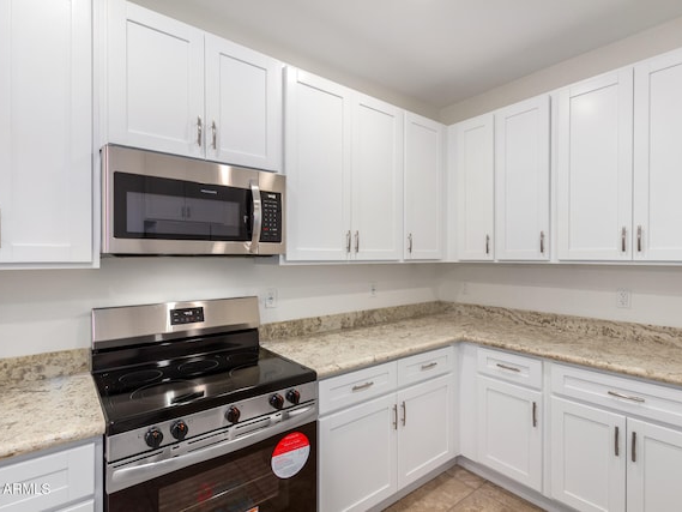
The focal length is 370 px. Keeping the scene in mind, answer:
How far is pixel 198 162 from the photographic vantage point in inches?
63.6

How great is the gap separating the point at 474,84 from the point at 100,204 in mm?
2628

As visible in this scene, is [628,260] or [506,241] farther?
[506,241]

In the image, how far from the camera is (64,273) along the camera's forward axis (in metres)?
1.63

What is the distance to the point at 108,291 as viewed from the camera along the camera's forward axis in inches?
68.2

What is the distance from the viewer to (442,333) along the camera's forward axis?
2404 millimetres

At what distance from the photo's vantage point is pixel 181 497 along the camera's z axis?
49.8 inches

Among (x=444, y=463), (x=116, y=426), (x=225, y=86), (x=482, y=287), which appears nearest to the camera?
(x=116, y=426)

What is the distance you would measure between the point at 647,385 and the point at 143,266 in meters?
2.39

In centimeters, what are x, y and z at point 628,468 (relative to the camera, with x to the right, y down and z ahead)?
(133, 98, 169)

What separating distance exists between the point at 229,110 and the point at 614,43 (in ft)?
7.71

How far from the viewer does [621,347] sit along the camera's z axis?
2.02m

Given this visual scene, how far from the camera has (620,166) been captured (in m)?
1.94

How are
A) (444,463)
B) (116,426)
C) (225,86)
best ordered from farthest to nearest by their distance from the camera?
(444,463)
(225,86)
(116,426)

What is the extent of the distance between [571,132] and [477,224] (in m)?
0.79

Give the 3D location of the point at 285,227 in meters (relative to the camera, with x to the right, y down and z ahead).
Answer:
(-0.28, -0.15, 1.89)

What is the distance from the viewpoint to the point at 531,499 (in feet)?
6.91

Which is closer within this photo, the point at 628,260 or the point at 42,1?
the point at 42,1

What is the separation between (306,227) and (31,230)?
3.71 feet

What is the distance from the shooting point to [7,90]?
4.15ft

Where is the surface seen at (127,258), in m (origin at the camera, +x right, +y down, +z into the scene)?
(-0.99, 0.01, 1.75)

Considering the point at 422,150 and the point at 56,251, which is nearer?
the point at 56,251

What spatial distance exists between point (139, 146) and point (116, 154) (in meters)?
0.11
